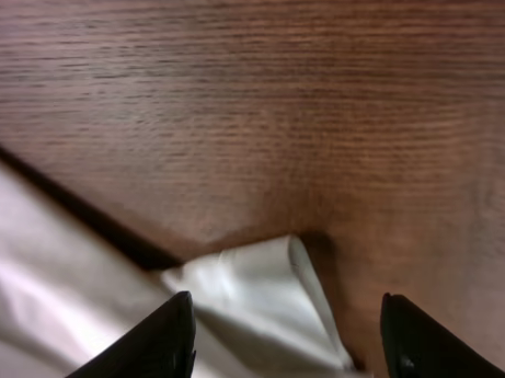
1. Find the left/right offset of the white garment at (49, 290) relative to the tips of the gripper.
Left by 8.9 centimetres.
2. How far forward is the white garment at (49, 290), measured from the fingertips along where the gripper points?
~2.7 centimetres.
